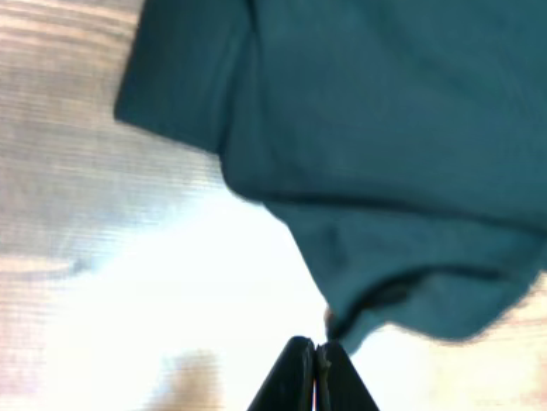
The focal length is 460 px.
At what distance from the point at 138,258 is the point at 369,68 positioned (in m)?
0.200

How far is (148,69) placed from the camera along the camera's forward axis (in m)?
0.276

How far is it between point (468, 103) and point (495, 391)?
0.890 ft

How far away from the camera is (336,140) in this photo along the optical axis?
30.3cm

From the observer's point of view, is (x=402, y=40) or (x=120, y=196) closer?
(x=402, y=40)

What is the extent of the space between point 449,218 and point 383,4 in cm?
15.8

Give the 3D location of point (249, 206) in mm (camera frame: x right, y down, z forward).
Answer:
(-15, 0, 316)

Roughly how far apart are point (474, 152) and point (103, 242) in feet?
0.865

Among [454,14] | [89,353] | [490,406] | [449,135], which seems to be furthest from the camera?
[490,406]

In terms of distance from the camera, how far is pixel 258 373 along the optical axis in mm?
369

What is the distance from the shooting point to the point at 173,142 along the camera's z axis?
0.971 ft

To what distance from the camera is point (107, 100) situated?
284 millimetres

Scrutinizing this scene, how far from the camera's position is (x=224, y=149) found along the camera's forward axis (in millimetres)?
298

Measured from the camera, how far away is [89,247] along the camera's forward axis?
1.043ft

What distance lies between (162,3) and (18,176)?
0.139 metres

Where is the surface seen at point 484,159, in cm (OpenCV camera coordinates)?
(15.2, -3.3, 31.6)

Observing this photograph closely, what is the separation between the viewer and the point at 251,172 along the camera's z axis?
302 mm

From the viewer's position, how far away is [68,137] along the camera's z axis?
29.0 centimetres

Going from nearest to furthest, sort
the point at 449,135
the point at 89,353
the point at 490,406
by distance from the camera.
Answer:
the point at 449,135 < the point at 89,353 < the point at 490,406

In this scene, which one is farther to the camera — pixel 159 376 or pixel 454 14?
pixel 159 376

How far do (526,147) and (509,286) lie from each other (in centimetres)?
11.1

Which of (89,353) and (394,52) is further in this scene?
(89,353)

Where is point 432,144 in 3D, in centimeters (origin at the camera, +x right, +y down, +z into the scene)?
(11.1, -4.3, 30.8)
